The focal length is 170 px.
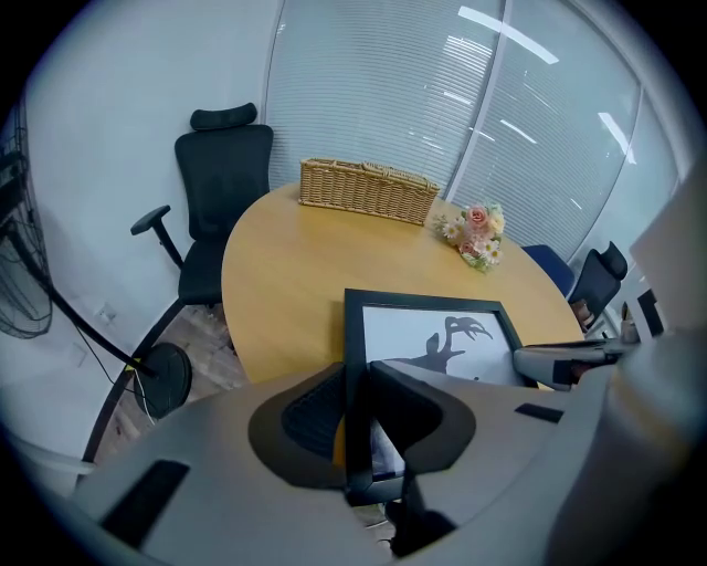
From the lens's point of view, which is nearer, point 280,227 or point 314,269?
point 314,269

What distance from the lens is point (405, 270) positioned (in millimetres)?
231

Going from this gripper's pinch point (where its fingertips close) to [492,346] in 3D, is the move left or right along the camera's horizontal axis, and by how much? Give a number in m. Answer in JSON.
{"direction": "right", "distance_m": 0.128}

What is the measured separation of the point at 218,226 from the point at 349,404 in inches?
38.28

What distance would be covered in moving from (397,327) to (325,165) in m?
0.31

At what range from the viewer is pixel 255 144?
0.62m

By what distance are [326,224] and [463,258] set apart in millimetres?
273

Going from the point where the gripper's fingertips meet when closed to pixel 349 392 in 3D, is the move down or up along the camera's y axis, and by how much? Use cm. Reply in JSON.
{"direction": "down", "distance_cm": 2.1}

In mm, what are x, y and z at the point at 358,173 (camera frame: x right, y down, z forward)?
(8, -211, 291)

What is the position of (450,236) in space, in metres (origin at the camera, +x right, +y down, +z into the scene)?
(0.201, -0.095, 0.316)

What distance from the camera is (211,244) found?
640 millimetres

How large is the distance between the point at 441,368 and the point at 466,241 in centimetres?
28.3

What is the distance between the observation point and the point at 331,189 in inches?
12.32

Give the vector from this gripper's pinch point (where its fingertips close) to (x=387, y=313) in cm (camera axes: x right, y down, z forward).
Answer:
(1.9, -2.7, 2.7)

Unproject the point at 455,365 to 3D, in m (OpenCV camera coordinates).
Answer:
(0.086, 0.071, 0.120)

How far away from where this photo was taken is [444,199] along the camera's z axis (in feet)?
2.44

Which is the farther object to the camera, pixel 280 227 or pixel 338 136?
pixel 338 136

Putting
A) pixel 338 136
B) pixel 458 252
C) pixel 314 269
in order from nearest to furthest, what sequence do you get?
pixel 314 269 → pixel 458 252 → pixel 338 136

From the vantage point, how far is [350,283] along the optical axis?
189mm

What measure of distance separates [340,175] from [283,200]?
14.2cm

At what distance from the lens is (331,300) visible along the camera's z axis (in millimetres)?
167

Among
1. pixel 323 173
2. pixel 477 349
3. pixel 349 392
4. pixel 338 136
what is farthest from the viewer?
pixel 338 136

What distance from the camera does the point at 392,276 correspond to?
213mm

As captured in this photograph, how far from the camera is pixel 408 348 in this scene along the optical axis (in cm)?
12.4

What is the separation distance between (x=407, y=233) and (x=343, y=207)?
146 mm

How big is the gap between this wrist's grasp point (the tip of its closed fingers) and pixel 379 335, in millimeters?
23

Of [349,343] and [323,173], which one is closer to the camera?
[349,343]
